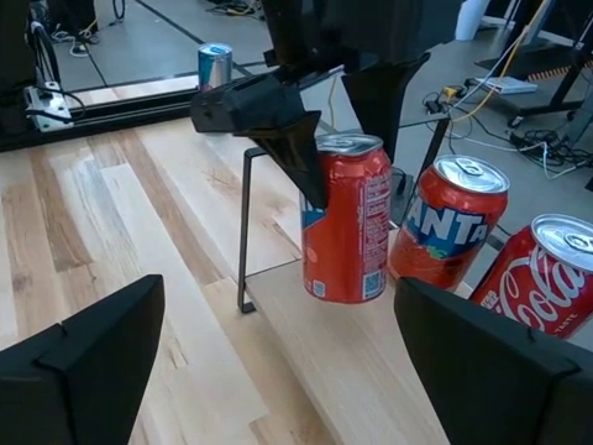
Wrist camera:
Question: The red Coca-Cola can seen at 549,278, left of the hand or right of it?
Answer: It's right for the red Coca-Cola can seen at 549,278.

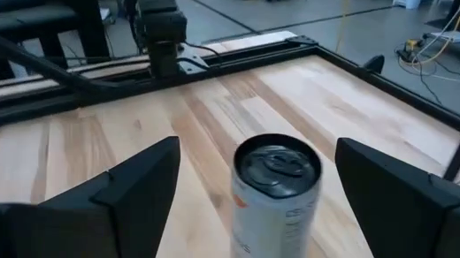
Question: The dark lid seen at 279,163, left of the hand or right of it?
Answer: It's right for the dark lid seen at 279,163.

